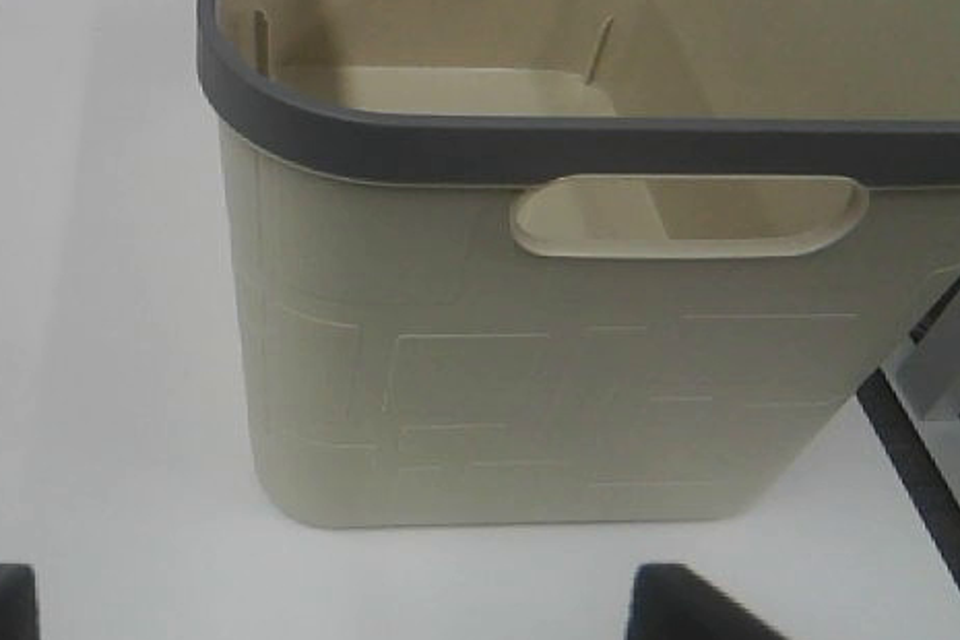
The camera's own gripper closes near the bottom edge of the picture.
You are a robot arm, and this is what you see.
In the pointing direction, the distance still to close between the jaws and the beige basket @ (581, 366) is 18.5 centimeters.
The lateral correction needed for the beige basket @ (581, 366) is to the right.
